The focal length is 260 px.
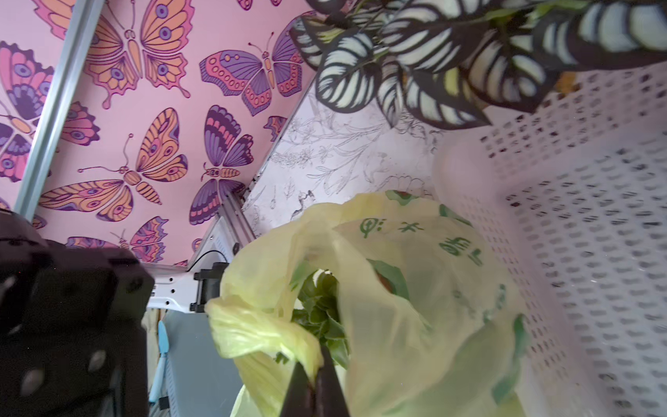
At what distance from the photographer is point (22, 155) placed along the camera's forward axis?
446mm

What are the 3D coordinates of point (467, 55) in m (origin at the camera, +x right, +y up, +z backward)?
(0.077, 0.083, -0.161)

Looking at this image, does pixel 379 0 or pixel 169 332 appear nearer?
pixel 379 0

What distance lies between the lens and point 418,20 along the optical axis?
0.141 metres

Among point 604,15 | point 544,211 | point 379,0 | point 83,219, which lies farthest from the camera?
point 83,219

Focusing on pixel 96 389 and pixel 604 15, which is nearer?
pixel 96 389

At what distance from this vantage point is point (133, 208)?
611mm

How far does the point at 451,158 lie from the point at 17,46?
2.157 feet

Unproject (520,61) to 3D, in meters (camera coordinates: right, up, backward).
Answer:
(0.118, 0.087, -0.179)

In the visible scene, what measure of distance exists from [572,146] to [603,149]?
0.082 feet

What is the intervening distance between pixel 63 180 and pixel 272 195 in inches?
16.87

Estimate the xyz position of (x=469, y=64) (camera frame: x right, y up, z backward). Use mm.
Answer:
(93, 93, -191)

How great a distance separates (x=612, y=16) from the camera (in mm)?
138

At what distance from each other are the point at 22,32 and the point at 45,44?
26mm

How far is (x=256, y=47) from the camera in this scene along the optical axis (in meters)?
0.578

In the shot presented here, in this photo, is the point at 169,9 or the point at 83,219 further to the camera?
the point at 83,219

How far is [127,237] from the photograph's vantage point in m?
0.643

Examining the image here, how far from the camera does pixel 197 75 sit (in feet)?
1.771

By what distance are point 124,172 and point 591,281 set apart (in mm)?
784

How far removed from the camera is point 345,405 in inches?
2.67

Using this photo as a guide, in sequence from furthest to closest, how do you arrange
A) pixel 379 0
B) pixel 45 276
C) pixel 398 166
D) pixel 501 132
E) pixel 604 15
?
pixel 398 166 → pixel 501 132 → pixel 379 0 → pixel 604 15 → pixel 45 276

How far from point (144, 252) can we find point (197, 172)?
0.270m

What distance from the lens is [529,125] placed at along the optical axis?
0.272 metres
